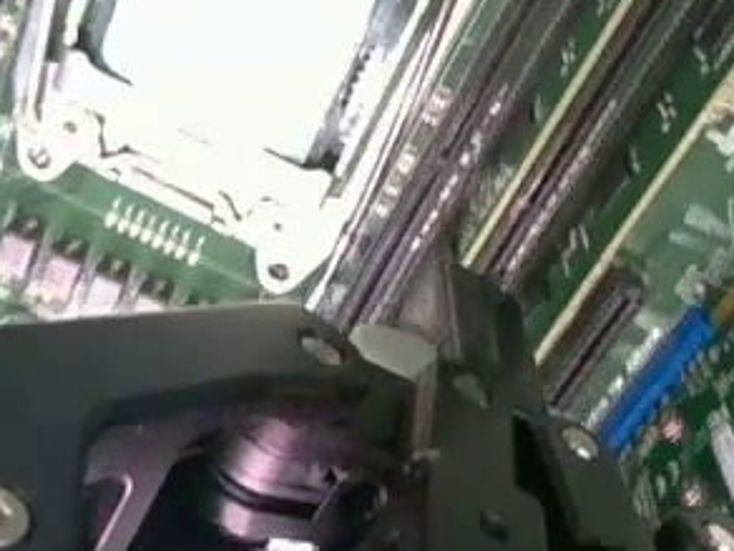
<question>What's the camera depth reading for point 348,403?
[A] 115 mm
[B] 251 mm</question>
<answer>A</answer>
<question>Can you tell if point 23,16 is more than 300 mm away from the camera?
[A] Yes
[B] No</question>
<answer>B</answer>
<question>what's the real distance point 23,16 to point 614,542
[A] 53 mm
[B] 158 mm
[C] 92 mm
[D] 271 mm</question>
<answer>B</answer>
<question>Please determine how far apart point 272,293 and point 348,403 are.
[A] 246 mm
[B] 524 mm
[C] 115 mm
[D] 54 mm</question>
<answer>C</answer>
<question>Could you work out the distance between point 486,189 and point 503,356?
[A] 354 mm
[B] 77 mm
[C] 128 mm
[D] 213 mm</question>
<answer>B</answer>
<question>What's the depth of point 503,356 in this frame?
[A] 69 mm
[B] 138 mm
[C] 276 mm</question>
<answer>B</answer>
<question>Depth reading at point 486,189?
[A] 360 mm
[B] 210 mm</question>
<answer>B</answer>
